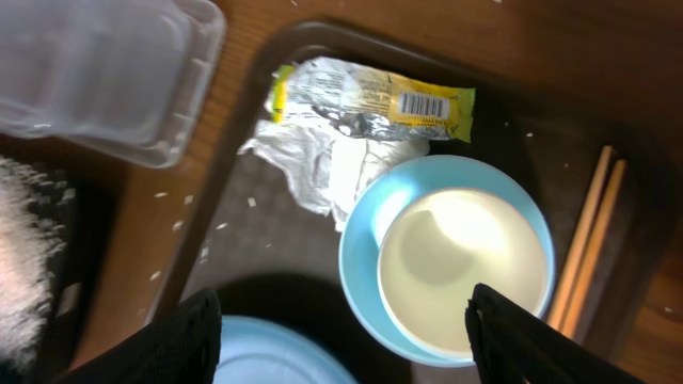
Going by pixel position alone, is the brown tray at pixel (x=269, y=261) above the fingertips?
Yes.
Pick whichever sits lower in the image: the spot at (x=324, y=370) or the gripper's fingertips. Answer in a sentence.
The spot at (x=324, y=370) is lower in the image.
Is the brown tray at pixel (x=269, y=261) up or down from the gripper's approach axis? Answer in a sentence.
In the gripper's own frame, the vertical direction toward the brown tray at pixel (x=269, y=261) is down.
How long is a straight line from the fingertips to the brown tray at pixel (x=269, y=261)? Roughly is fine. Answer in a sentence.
Right now, the brown tray is 18 centimetres from the gripper tips.
